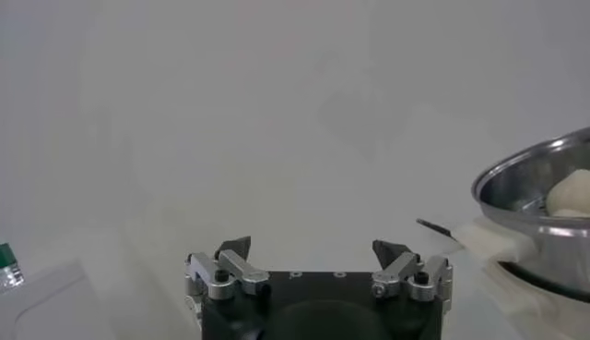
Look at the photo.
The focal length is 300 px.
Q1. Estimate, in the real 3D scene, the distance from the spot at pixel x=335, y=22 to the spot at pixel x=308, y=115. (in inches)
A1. Just about 7.6 in.

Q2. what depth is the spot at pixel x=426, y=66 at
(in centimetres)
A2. Estimated at 61.5 cm.

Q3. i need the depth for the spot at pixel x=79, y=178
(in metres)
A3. 0.714 m from the camera.

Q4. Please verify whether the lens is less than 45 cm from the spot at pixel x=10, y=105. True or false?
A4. False.

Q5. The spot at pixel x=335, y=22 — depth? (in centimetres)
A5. It's about 61.4 cm away.

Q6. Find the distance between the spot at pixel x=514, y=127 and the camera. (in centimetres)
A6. Around 62.4 cm.

